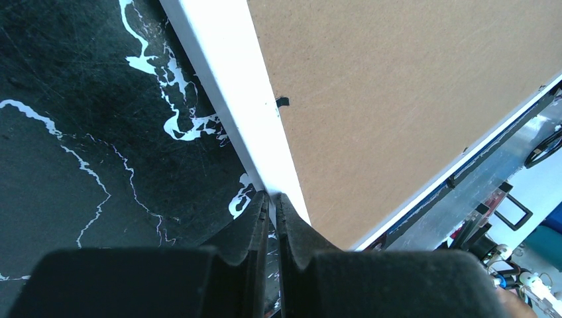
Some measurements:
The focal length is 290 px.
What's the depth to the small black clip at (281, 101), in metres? 0.117 m or so.
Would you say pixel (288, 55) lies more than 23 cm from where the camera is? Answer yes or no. no
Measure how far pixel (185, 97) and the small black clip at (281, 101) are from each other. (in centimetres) Roughly 3.9 cm in a straight line.
